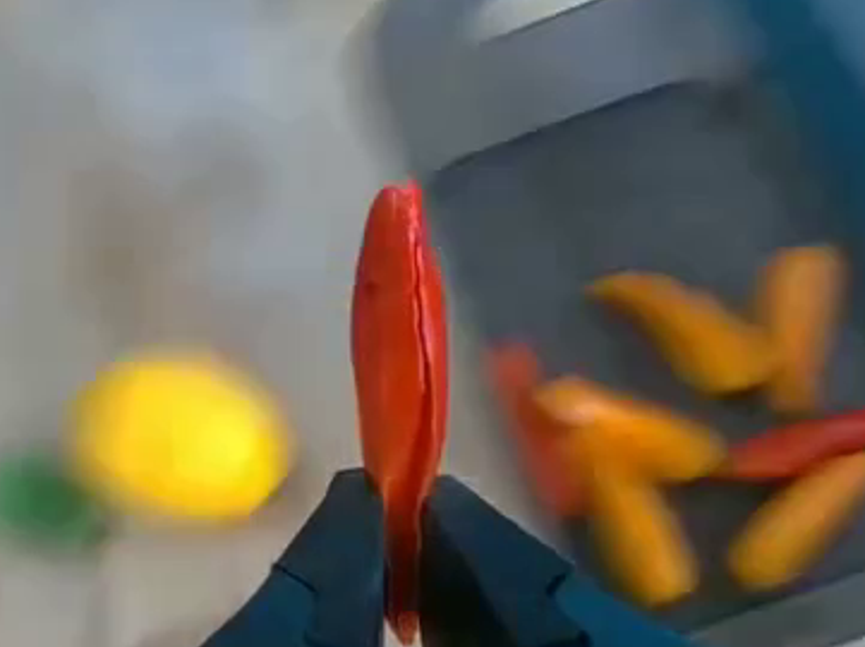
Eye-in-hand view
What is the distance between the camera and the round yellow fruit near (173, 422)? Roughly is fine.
22 centimetres
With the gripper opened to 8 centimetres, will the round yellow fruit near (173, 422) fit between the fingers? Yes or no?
yes
